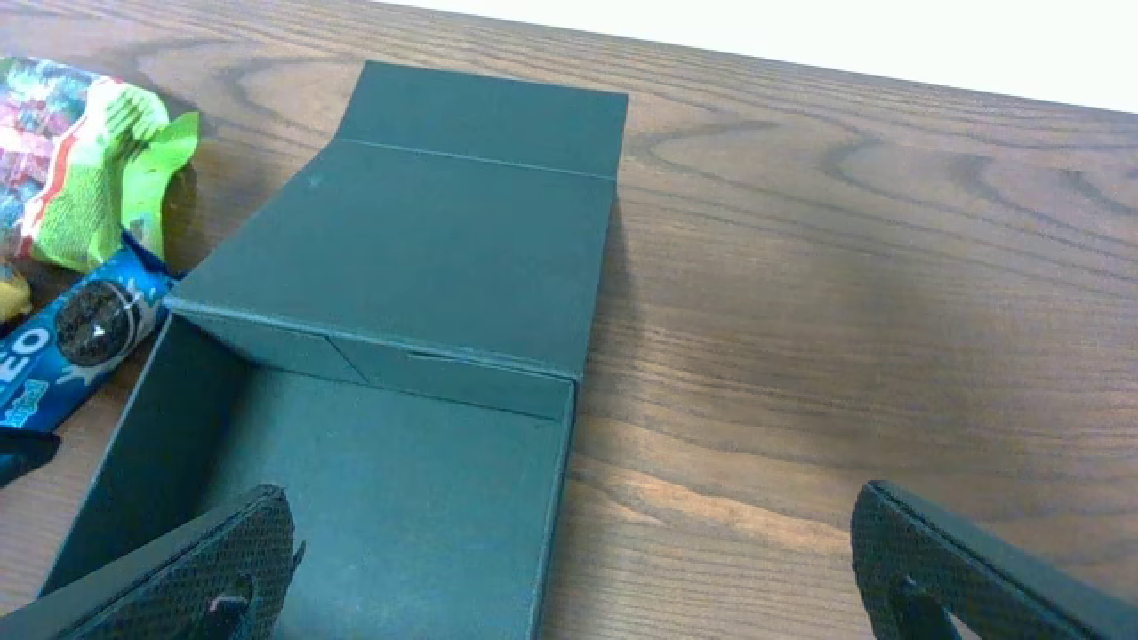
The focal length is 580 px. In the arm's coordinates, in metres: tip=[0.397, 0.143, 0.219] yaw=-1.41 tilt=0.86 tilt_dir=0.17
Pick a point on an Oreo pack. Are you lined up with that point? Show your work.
Oreo pack: at (64, 349)
Going straight down, the gripper lands at: (566, 567)
Offset right in the image ≈ -0.268 m
Offset up in the image ≈ 0.102 m
Image right, in the arm's axes = (cos(yaw), sin(yaw)) = (cos(-1.41), sin(-1.41)) = (0.160, -0.987)
Image up, in the arm's axes = (-sin(yaw), cos(yaw)) = (0.987, 0.160)
Move = offset right * image right + offset up * image up = -0.268 * (0.160, -0.987) + 0.102 * (0.987, 0.160) = (0.058, 0.281) m
Target = tip + move = (0.397, 0.143) + (0.058, 0.281) = (0.455, 0.424) m
Length of the move = sqrt(0.058^2 + 0.281^2) = 0.287 m
Lined up (within 0.02 m)? 0.287 >= 0.02, so no
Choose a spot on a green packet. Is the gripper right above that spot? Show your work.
Green packet: at (96, 150)
Going straight down, the gripper lands at: (566, 567)
Offset right in the image ≈ -0.301 m
Offset up in the image ≈ 0.238 m
Image right, in the arm's axes = (cos(yaw), sin(yaw)) = (cos(-1.41), sin(-1.41)) = (0.160, -0.987)
Image up, in the arm's axes = (-sin(yaw), cos(yaw)) = (0.987, 0.160)
Move = offset right * image right + offset up * image up = -0.301 * (0.160, -0.987) + 0.238 * (0.987, 0.160) = (0.187, 0.335) m
Target = tip + move = (0.397, 0.143) + (0.187, 0.335) = (0.584, 0.478) m
Length of the move = sqrt(0.187^2 + 0.335^2) = 0.384 m
Lined up (within 0.02 m)? 0.384 >= 0.02, so no
